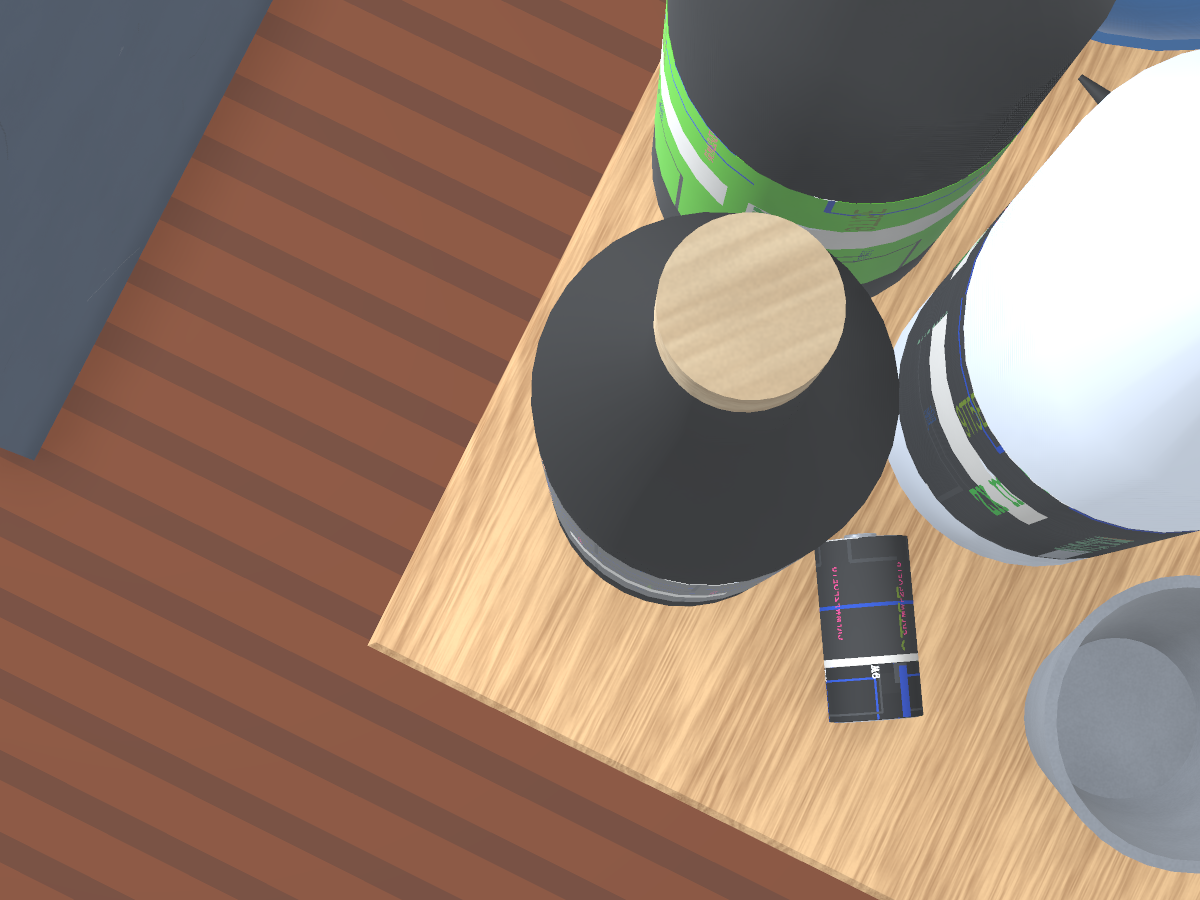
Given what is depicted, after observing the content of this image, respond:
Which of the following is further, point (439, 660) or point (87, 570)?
point (87, 570)

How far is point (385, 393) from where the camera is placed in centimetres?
135.5

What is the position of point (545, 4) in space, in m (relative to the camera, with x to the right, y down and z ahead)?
(-0.032, -0.258, 1.377)

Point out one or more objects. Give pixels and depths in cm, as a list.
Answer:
- cup (1128, 722): 66.4 cm

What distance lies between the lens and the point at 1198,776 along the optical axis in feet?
2.125

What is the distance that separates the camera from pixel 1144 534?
52.7cm

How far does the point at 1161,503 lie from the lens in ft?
1.528

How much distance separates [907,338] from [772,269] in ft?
0.877

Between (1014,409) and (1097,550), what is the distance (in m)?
0.112

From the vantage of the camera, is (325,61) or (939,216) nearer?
(939,216)

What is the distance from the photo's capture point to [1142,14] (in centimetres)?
66.8

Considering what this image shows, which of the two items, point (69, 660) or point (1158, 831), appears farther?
point (69, 660)

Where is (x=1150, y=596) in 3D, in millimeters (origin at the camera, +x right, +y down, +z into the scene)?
(137, 36, 590)

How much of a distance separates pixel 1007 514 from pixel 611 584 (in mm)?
134

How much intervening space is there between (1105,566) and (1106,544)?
10.9cm

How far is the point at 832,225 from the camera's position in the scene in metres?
0.551

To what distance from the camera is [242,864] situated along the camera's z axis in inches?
52.35

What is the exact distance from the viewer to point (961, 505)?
611 mm
